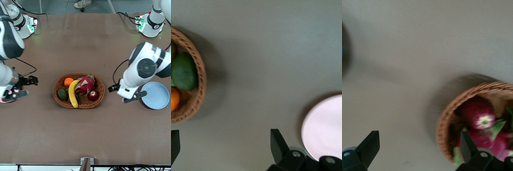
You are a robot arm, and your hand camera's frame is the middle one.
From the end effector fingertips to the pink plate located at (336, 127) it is 35 centimeters.
